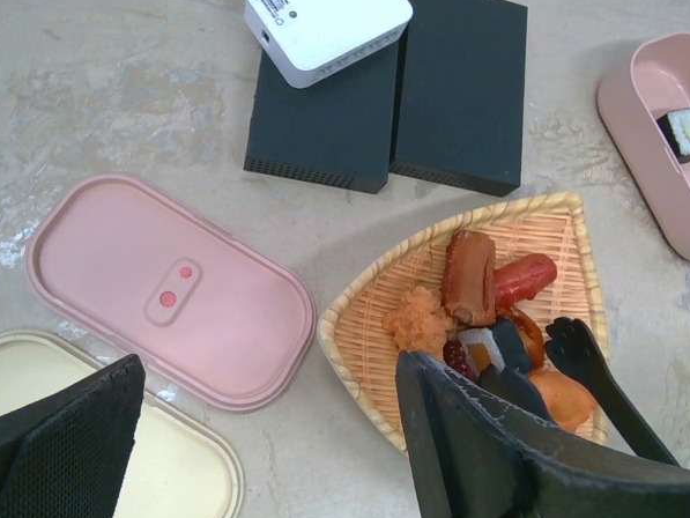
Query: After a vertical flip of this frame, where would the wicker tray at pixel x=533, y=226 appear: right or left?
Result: right
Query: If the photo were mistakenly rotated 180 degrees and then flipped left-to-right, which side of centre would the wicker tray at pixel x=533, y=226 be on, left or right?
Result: right
